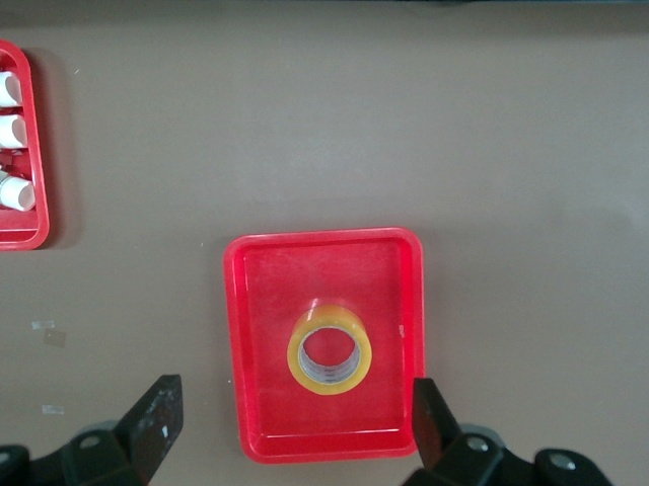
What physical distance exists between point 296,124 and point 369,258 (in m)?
0.211

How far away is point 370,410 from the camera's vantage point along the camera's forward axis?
584 millimetres

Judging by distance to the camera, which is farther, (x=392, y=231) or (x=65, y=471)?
(x=392, y=231)

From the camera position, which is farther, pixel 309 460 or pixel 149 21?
pixel 309 460

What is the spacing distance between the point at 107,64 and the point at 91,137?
0.099 m

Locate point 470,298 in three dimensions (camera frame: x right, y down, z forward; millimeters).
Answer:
(206, 77, 563)

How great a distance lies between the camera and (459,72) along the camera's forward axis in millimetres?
523

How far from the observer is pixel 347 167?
53.9cm

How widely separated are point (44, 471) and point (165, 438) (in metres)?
0.038

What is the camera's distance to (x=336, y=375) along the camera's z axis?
21.44 inches

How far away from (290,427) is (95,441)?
1.737ft

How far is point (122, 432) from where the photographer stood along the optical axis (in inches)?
4.48

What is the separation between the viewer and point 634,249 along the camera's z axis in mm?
555

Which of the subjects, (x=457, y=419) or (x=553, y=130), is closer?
(x=553, y=130)

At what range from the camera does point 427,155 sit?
0.537 m

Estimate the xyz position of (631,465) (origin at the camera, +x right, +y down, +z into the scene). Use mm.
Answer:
(466, 338, 598)

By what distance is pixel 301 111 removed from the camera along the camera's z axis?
529mm

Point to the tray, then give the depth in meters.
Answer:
(255, 304), 0.562 meters
